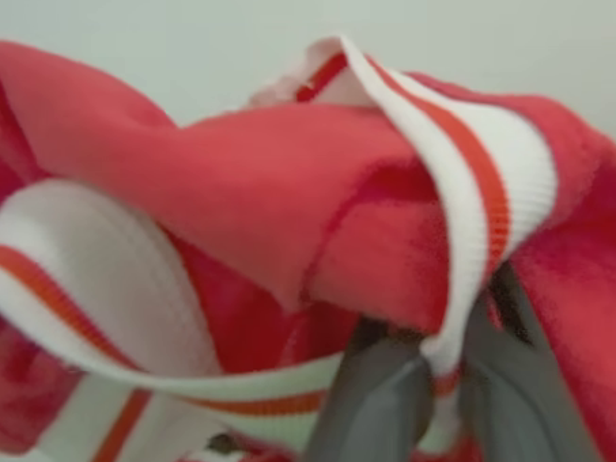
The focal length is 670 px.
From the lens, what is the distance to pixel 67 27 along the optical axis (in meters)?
0.51

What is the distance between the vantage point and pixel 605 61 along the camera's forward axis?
0.96 meters

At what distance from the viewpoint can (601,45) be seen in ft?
3.06

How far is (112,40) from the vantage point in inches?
20.88

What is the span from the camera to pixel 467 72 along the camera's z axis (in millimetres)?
780

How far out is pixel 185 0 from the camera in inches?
21.79

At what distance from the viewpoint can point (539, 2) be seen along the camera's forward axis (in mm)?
813

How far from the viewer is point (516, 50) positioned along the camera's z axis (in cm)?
81.9

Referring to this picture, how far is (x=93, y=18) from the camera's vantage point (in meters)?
0.52

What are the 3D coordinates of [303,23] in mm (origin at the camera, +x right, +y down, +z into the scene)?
(-3, -195, 624)
